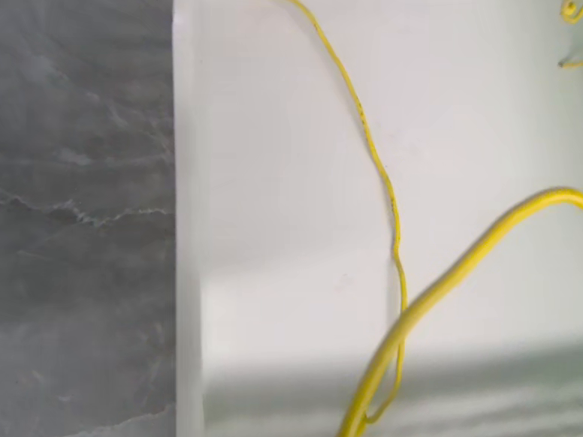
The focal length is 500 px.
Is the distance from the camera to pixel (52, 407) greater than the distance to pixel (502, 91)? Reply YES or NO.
NO
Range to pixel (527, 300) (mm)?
245 mm
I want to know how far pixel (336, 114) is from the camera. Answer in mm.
252 mm
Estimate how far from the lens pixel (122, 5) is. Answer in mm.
250 mm
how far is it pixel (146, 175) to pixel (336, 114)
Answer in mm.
94 mm
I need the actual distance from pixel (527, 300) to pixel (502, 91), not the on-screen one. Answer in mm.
111 mm
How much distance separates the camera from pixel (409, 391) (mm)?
223 mm
